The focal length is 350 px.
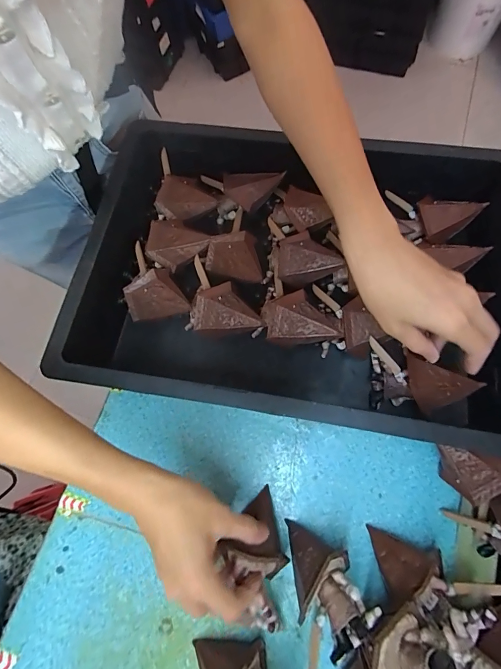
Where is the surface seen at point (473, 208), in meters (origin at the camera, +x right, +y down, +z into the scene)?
(0.257, -0.145, 0.376)

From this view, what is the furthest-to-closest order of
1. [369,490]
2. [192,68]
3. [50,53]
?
[192,68], [369,490], [50,53]

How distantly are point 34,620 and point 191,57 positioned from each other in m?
1.776

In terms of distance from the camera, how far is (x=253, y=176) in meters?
0.417

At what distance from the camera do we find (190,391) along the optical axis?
0.342 m

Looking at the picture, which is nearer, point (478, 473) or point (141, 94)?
point (478, 473)

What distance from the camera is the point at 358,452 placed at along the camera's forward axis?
38.9cm

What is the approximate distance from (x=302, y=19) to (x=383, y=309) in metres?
0.241

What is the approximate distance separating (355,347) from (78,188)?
0.385 meters

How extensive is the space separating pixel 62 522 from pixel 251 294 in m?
0.313

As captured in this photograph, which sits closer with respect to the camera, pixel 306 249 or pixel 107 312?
pixel 306 249

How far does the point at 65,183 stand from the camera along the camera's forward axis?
0.424 meters

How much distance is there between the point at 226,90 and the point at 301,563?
169.7 cm

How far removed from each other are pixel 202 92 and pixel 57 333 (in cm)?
153.1

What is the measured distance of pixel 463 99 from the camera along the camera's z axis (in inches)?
49.09

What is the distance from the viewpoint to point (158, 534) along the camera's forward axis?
0.299 m

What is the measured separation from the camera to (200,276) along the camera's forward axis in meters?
0.410

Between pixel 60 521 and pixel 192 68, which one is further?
pixel 192 68

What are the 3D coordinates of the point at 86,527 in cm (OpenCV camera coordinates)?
(-16.9, 19.8, 40.9)

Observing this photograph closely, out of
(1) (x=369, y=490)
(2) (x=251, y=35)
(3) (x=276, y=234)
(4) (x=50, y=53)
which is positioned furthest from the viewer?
(3) (x=276, y=234)

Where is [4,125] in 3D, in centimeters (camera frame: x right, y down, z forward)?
(-15.6, -13.4, 22.5)

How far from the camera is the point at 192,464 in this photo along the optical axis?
41.0 centimetres

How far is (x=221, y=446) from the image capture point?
41.0 cm
